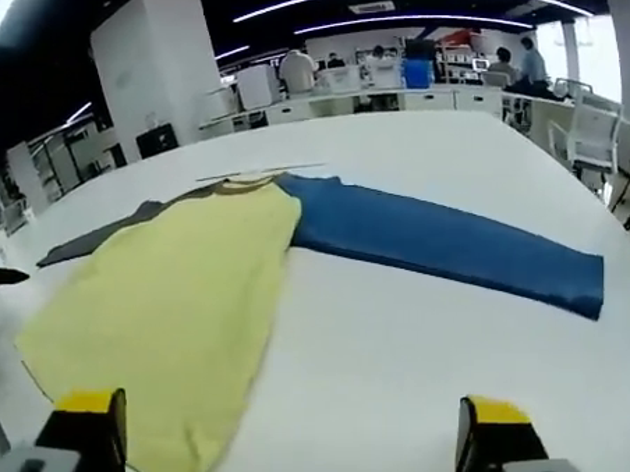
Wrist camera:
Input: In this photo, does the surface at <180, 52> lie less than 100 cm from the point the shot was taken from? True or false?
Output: False.
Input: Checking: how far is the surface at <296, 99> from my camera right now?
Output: 231.1 cm.
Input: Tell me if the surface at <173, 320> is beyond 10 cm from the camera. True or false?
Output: True.
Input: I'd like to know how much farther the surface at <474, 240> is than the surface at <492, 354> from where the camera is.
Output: 9.6 cm.
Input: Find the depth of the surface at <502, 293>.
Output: 17.8 cm.
